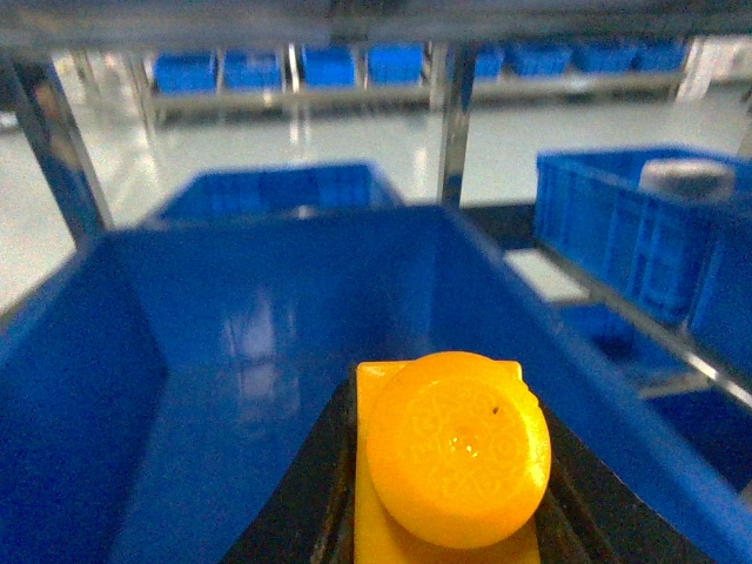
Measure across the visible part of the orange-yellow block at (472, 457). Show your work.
Physical size: about 3.0 cm
Endpoints: (357, 457), (551, 457)
Apparent size = 551 - 357 = 194 px
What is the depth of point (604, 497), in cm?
6.6
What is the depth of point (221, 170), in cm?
86.6
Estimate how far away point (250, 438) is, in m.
0.447
